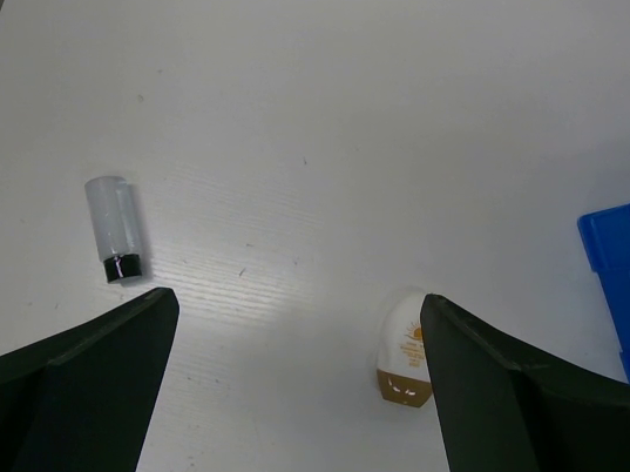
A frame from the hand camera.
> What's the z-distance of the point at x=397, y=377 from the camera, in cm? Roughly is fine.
39 cm
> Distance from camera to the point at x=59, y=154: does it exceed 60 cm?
no
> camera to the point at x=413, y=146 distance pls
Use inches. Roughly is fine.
18 in
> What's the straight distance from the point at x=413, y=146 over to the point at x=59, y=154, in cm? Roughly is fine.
34 cm
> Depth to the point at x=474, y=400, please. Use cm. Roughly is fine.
10 cm
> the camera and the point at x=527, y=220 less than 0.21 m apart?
no
